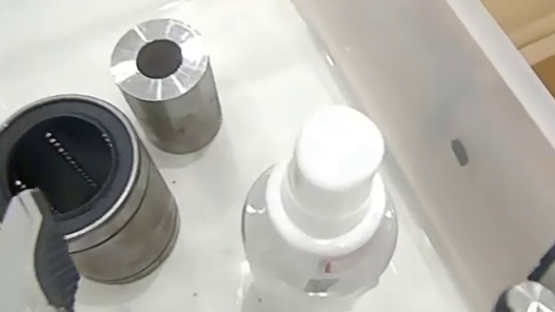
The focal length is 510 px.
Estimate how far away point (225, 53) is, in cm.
25.5
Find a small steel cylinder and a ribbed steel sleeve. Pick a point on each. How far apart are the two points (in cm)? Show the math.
Small steel cylinder: at (167, 85), depth ≈ 19.2 cm
Ribbed steel sleeve: at (123, 225), depth ≈ 15.8 cm
Difference in the image plane ≈ 4.9 cm
Depth difference = 19.2 - 15.8 = 3.4 cm
Straight-line distance = √(difference in the image plane² + depth difference²) = √(4.9² + 3.4²) = 6.0 cm
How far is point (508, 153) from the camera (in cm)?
15.1
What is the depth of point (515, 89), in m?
0.138
